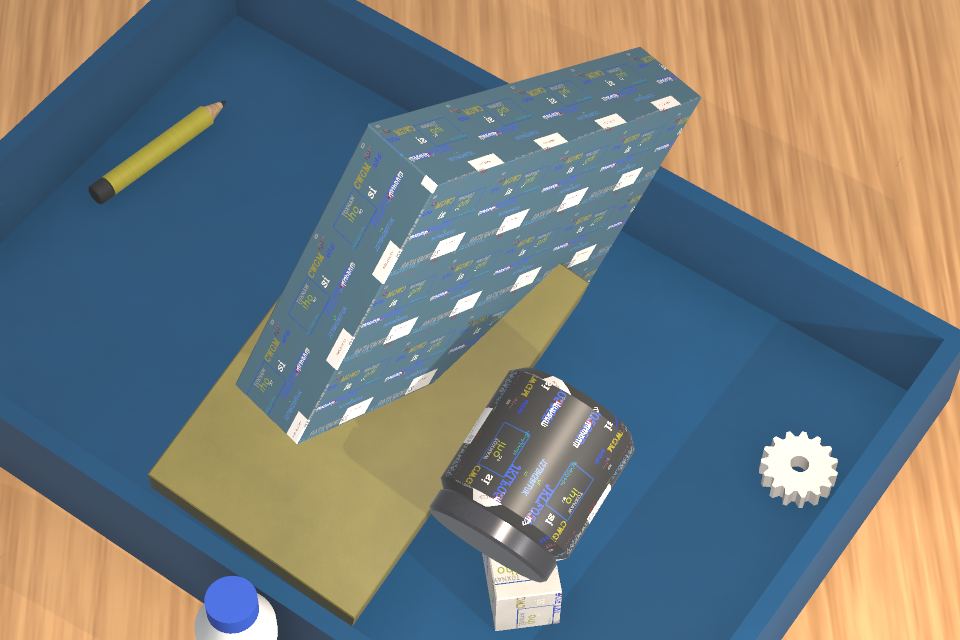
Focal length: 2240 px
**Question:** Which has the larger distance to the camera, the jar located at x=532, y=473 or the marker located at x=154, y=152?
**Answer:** The marker sits farther back.

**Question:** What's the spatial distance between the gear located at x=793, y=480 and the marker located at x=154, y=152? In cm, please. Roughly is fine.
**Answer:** About 50 cm, straight-line.

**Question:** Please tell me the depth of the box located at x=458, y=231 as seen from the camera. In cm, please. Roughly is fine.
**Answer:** The box located at x=458, y=231 sits about 122 cm away.

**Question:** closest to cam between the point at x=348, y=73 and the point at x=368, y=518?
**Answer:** The point at x=368, y=518 is nearer.

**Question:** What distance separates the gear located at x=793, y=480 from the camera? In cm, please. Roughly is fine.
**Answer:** About 141 cm from the camera.

